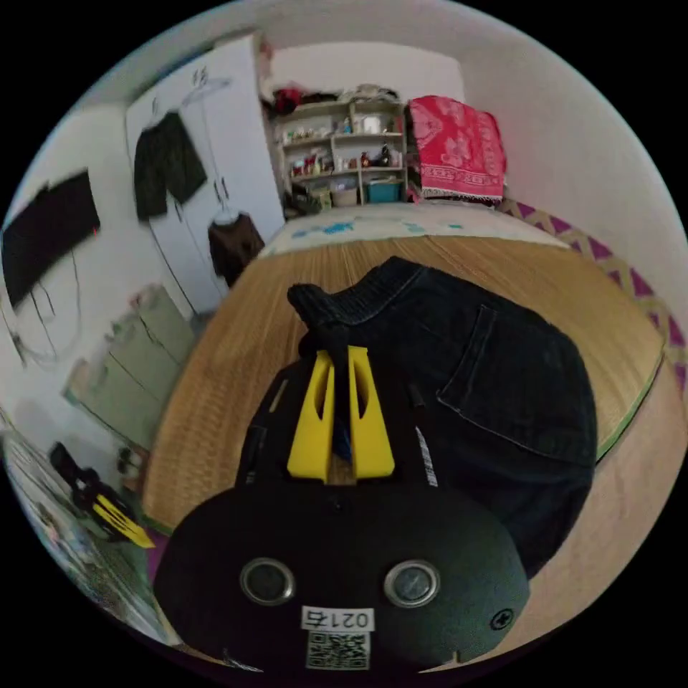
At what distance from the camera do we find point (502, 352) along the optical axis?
265 mm

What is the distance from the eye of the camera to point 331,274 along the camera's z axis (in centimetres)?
66.1

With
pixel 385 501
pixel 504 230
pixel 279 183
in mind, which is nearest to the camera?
pixel 385 501

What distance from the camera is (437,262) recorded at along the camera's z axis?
638mm

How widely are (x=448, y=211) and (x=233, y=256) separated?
1.955 m

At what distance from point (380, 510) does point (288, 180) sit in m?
2.368

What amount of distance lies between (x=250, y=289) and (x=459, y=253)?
2.678 feet

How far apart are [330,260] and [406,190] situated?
5.842 ft

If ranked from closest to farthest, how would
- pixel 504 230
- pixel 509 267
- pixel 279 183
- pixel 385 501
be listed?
pixel 385 501, pixel 509 267, pixel 504 230, pixel 279 183

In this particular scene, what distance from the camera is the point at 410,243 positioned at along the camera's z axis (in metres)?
0.791

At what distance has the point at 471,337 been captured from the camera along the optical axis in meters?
0.290

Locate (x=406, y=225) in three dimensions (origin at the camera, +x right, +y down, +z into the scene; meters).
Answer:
(0.357, -0.742, 1.047)

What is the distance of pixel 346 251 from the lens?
31.56 inches

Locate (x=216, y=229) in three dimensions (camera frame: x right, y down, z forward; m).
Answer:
(-1.180, -1.084, 1.415)

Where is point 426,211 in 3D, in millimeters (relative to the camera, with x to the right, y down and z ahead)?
(647, -1134, 1356)

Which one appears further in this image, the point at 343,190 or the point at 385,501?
the point at 343,190

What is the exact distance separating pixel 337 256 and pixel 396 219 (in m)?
0.728

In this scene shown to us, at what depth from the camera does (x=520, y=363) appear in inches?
9.60

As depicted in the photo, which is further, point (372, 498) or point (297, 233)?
point (297, 233)

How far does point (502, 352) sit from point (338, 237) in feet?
3.188

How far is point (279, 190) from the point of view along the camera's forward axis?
141.7 centimetres

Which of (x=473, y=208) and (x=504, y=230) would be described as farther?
(x=473, y=208)

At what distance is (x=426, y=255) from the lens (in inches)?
27.19
